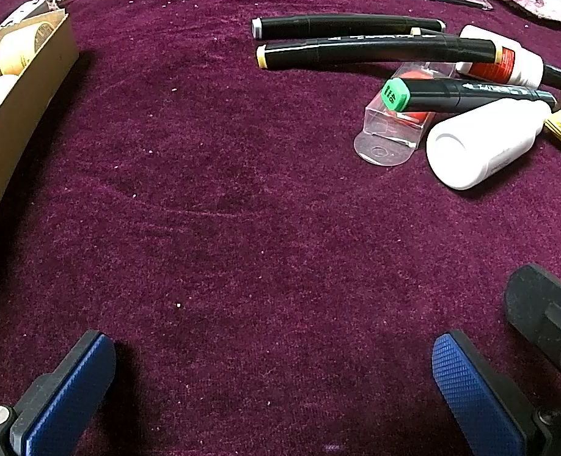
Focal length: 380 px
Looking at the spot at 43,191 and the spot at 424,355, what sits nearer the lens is the spot at 424,355.
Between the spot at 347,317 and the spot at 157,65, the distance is 18.8 cm.
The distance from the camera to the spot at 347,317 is 11.9 cm.
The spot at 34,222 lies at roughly 14.0 cm from the camera.
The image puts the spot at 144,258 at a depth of 13.1 cm.
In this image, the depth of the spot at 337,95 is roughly 19.0 cm.
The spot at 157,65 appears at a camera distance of 21.0 cm.
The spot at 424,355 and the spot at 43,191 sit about 17.3 cm from each other.
